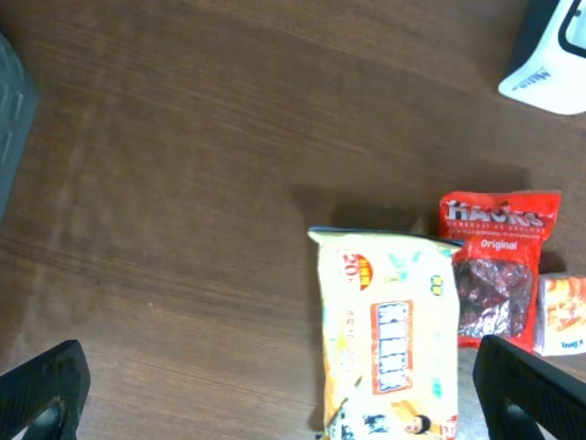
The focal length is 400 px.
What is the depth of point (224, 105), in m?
0.368
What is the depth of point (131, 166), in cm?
36.2
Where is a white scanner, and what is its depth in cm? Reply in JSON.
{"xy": [585, 40], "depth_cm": 32.5}
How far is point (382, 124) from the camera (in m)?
0.382
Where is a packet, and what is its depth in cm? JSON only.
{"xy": [390, 303], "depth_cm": 34.6}
